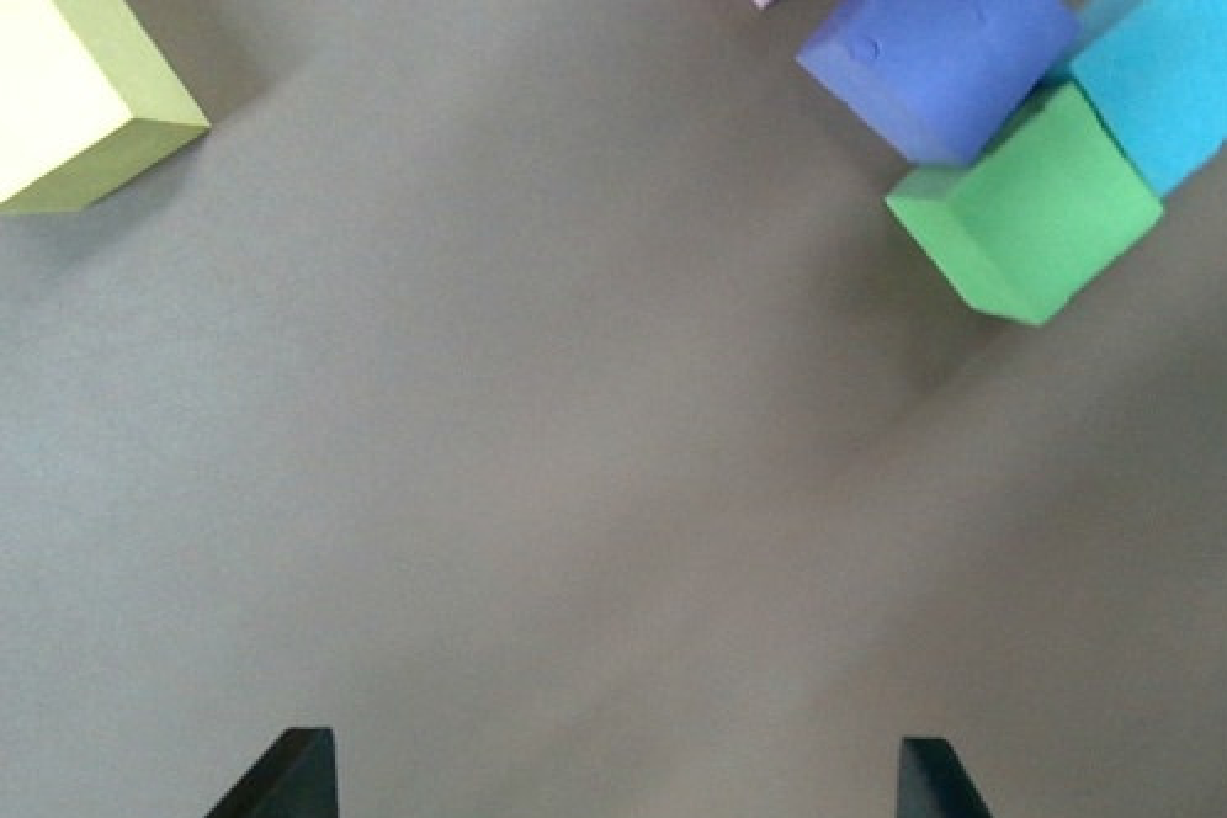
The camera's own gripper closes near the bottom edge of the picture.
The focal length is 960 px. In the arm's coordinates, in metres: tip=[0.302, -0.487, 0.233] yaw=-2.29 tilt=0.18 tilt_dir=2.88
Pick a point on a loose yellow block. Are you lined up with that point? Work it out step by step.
Loose yellow block: at (30, 70)
Spot straight below the gripper: (606, 433)
Error right in the image: about -0.170 m
Error up in the image: about 0.138 m
Image right, in the arm's axes = (cos(yaw), sin(yaw)) = (cos(-2.29), sin(-2.29)) = (-0.659, -0.752)
Image up, in the arm's axes = (-sin(yaw), cos(yaw)) = (0.752, -0.659)
Move = error right * image right + error up * image up = -0.170 * (-0.659, -0.752) + 0.138 * (0.752, -0.659) = (0.216, 0.037) m
Target = tip + move = (0.302, -0.487) + (0.216, 0.037) = (0.518, -0.450) m
Distance to move = sqrt(0.216^2 + 0.037^2) = 0.219 m
Lined up (within 0.02 m)? 0.219 >= 0.02, so no
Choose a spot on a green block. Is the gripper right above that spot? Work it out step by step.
Green block: at (1028, 208)
Spot straight below the gripper: (606, 433)
Error right in the image: about 0.149 m
Error up in the image: about 0.089 m
Image right, in the arm's axes = (cos(yaw), sin(yaw)) = (cos(-2.29), sin(-2.29)) = (-0.659, -0.752)
Image up, in the arm's axes = (-sin(yaw), cos(yaw)) = (0.752, -0.659)
Move = error right * image right + error up * image up = 0.149 * (-0.659, -0.752) + 0.089 * (0.752, -0.659) = (-0.031, -0.171) m
Target = tip + move = (0.302, -0.487) + (-0.031, -0.171) = (0.271, -0.658) m
Distance to move = sqrt((-0.031)^2 + (-0.171)^2) = 0.174 m
Lined up (within 0.02 m)? 0.174 >= 0.02, so no
